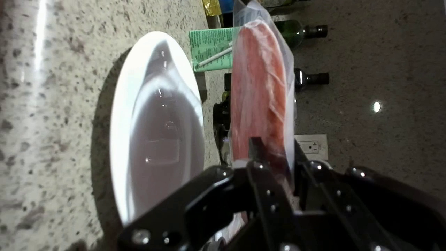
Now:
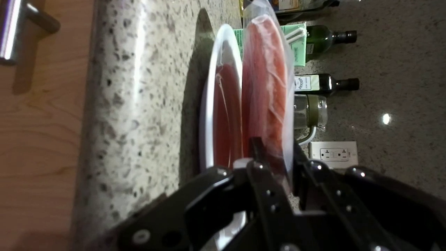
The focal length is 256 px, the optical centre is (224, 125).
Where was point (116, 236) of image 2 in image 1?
on the gripper
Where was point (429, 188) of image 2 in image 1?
[394, 178]
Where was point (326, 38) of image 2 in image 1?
[297, 33]
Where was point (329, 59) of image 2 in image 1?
[302, 54]
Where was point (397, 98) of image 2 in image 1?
[367, 91]
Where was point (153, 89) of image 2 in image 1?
[48, 111]
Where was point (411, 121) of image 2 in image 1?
[379, 114]
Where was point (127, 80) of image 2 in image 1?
[16, 106]
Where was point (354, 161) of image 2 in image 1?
[325, 153]
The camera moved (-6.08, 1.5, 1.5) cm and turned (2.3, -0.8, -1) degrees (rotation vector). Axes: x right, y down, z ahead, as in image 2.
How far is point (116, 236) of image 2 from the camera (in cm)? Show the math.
Same point in image 1: it moves with the camera, so can't triangulate
Depth ≈ 10.8 cm
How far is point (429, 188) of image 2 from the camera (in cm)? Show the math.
Same point in image 1: (394, 178)
Lens distortion: small
Without the rotation = (394, 178) rotated by (-2.3, 0.8, 1) degrees = (400, 192)
Disparity in x = 400 − 429 = -29 px
Pixels from centre = 400 − 224 = 176 px
Depth = (focal length × move right − pixels from centre × move ahead) / disparity = (256 × (-6.08) − 176 × 1.5) / (-29) = (-1556.48 − 264) / (-29) = -1820.48 / (-29) = 62.8 cm
